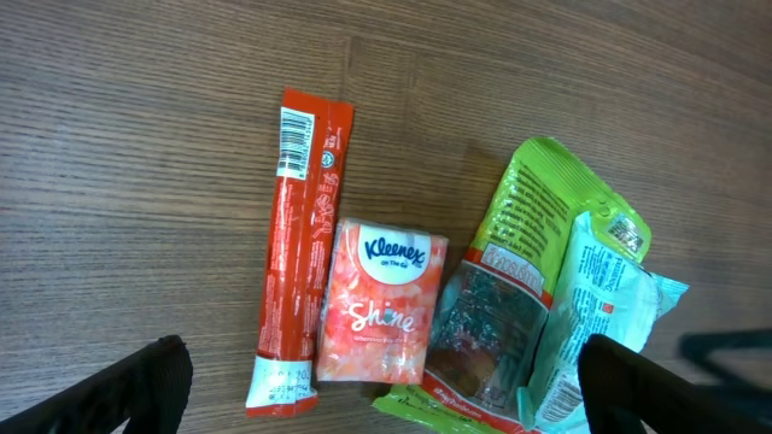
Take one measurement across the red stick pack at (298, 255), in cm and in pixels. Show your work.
True size ≈ 2.8 cm
Opposite edges: (267, 252), (328, 259)
Apparent size = √((328 − 267)² + (259 − 252)²) = 61 px
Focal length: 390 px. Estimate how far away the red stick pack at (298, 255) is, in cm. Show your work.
Distance from the camera = focal length × true size / apparent size = 390 × 2.8 / 61 = 17.9 cm
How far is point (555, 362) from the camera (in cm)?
20.2
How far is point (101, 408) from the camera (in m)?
0.067
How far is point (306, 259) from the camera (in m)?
0.183
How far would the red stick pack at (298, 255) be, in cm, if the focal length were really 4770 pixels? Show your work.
Distance from the camera = focal length × true size / apparent size = 4770 × 2.8 / 61 = 219.0 cm
